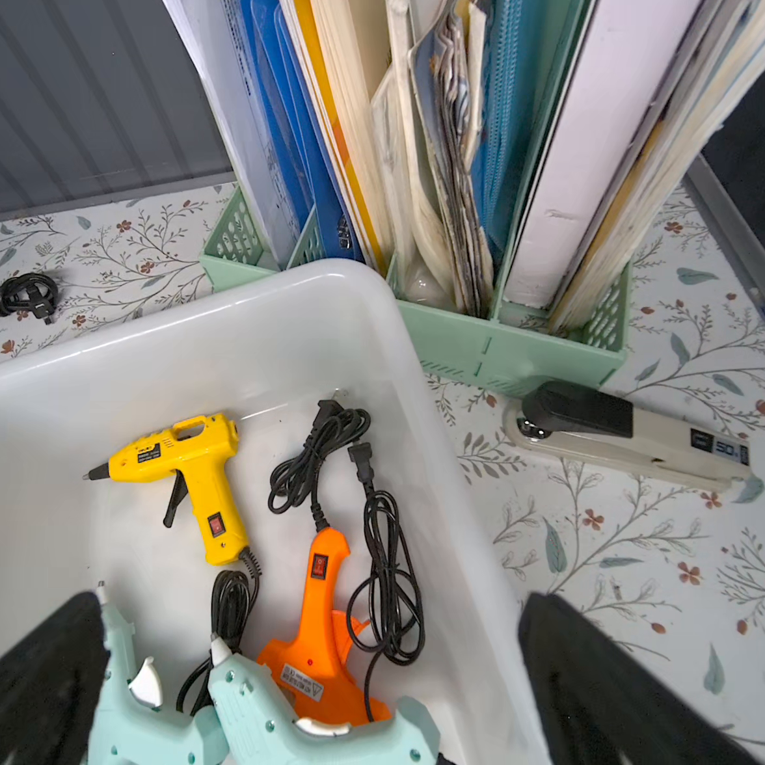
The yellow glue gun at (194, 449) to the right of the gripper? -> No
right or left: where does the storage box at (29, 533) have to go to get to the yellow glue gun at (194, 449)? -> right
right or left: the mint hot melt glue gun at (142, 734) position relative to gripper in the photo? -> left
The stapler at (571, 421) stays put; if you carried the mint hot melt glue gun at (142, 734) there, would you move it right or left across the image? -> right
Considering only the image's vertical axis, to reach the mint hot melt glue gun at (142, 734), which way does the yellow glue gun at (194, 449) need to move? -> down
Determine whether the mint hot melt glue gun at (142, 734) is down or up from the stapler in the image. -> down
